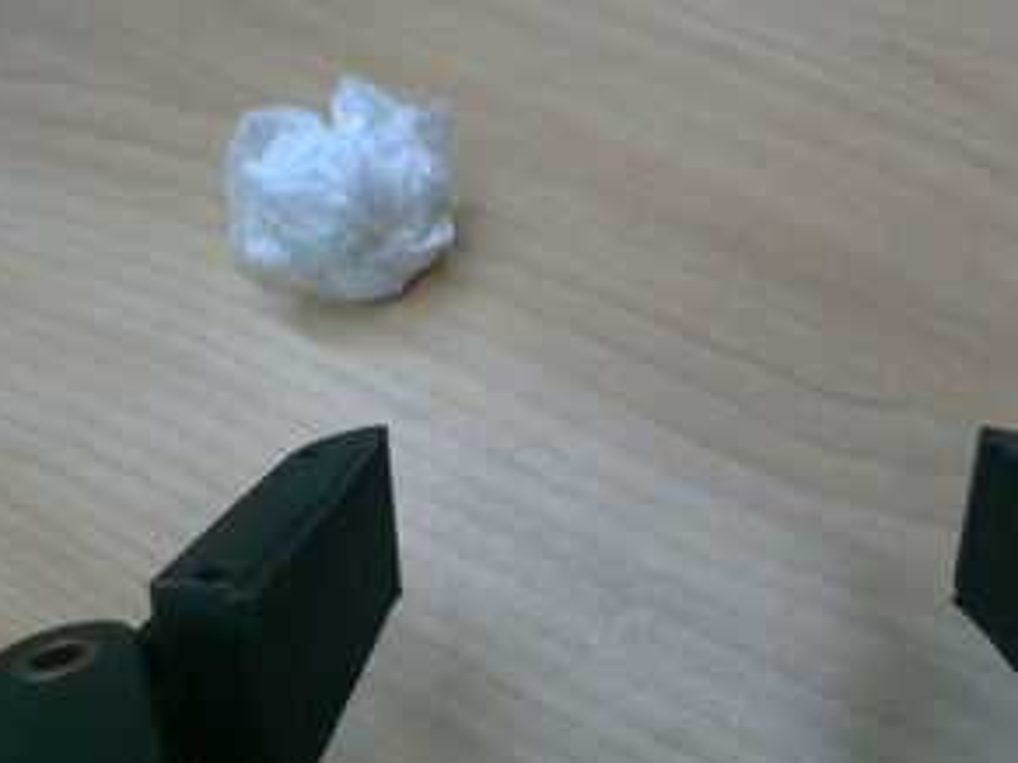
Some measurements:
**Determine whether the crumpled white wad at pixel (341, 190) is narrower than 0.02 m.**
No.

